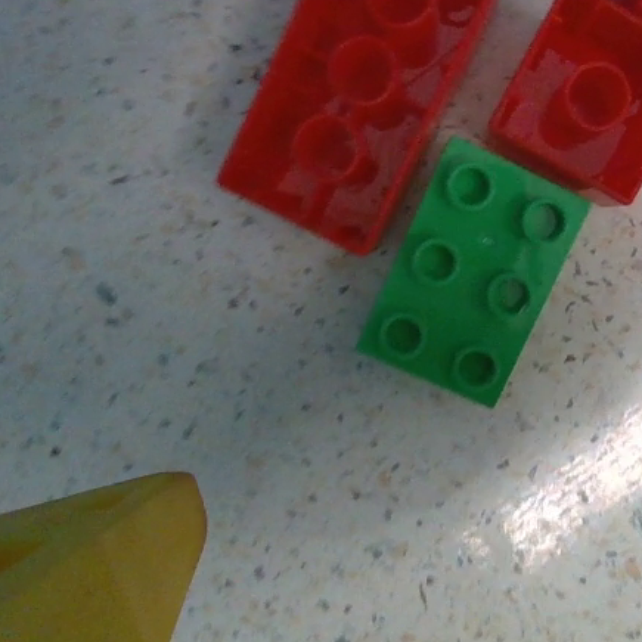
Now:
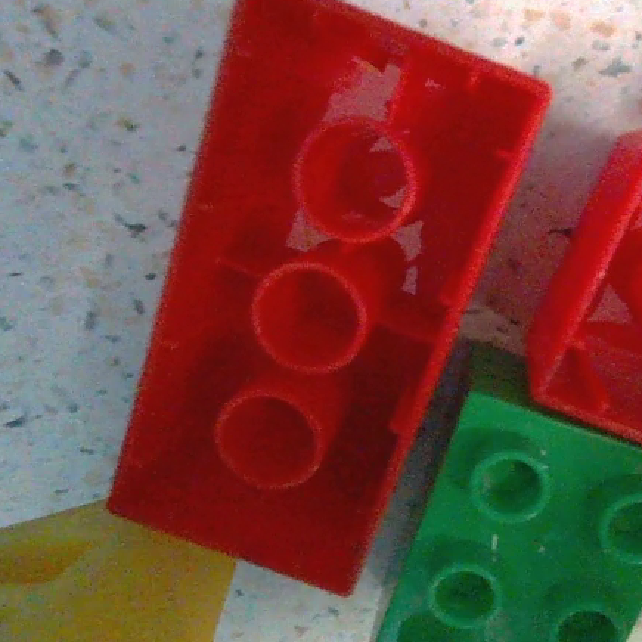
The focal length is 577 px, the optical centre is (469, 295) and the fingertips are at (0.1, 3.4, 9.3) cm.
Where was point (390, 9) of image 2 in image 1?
out of view
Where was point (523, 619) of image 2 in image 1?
[471, 283]
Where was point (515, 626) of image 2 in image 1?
[466, 287]
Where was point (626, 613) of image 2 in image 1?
[538, 288]
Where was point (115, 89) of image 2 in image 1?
out of view
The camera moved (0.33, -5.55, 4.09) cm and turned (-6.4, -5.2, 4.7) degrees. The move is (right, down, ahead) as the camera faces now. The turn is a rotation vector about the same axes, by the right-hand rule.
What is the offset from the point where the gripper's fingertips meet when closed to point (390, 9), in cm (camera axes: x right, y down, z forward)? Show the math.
In image 1: out of view, so can't triangulate
Depth by eye ≈ 7.6 cm
Right of the camera = (x - centre x) · depth / focal length = (390 - 469) · 7.6 / 577 = -1.0 cm
Down from the camera = (y - centre y) · depth / focal length = (9 - 295) · 7.6 / 577 = -3.8 cm
From the fingertips = (right, down, depth) - fingertips = (-1.0, -3.8, 7.6) - (0.1, 3.4, 9.3) = (-1.1, -7.2, -1.7) cm
Would closing now pinch that exact spot? no
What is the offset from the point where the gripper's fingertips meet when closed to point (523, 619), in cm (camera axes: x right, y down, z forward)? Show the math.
In image 1: (471, 283)
Lens distortion: small
Without the rotation = (471, 283) rotated by (6.4, 5.2, -4.7) degrees = (520, 216)
Parallax in y = 216 - 619 = -403 px
Pixels from centre = 216 - 295 = -79 px
Depth = (focal length · move down - pixels from centre · move ahead) / parallax = (577 · (-5.55) - (-79) · 4.09) / (-403) = (-3202.35 - (-323.11)) / (-403) = -2879.24 / (-403) = 7.1 cm
Right of the camera = (x - centre x) · depth / focal length = (523 - 469) · 7.1 / 577 = 0.7 cm
Down from the camera = (y - centre y) · depth / focal length = (619 - 295) · 7.1 / 577 = 4.0 cm
From the fingertips = (right, down, depth) - fingertips = (0.7, 4.0, 7.1) - (0.1, 3.4, 9.3) = (0.6, 0.6, -2.2) cm
Would closing now pinch that exact spot? yes
